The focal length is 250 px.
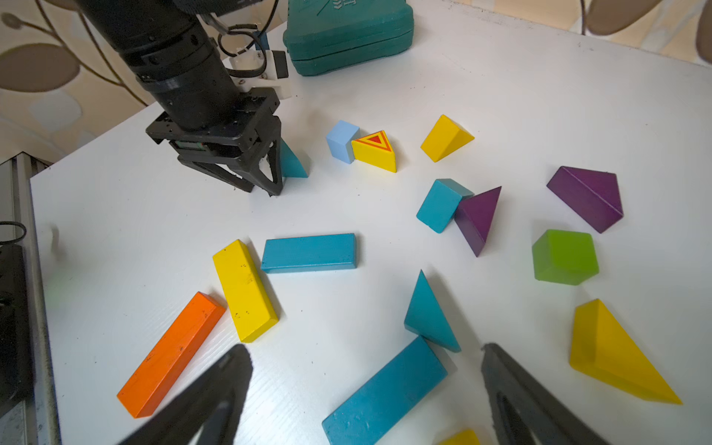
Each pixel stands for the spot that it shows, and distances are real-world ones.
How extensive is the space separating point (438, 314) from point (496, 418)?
0.09m

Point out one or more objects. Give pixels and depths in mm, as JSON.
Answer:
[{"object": "yellow bar", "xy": [244, 290], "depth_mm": 229}, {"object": "teal cube", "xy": [441, 204], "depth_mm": 234}, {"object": "orange bar", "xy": [172, 353], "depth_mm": 214}, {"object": "big yellow wedge", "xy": [613, 358], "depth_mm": 154}, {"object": "teal wedge", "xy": [293, 163], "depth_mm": 289}, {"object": "pale blue cube", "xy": [340, 141], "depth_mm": 284}]

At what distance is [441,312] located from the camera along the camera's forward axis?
7.15 inches

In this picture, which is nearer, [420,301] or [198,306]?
[420,301]

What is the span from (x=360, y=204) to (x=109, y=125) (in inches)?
21.92

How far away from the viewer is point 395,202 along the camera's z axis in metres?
0.26

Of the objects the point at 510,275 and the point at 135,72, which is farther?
the point at 510,275

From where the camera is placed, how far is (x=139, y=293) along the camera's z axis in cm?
25.6

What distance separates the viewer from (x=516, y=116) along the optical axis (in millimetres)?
298

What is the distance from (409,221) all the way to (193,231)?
0.797 ft

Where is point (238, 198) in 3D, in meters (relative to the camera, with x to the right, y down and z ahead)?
(-0.148, -0.022, 0.299)

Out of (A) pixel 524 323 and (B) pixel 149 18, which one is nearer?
(B) pixel 149 18

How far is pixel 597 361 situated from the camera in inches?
6.09

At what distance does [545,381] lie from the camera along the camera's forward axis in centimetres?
17.6

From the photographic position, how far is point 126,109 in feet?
1.60

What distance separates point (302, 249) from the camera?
240 mm

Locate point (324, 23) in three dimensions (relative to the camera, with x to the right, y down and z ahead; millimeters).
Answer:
(-56, -268, 369)

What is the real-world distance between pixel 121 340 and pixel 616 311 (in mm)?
423
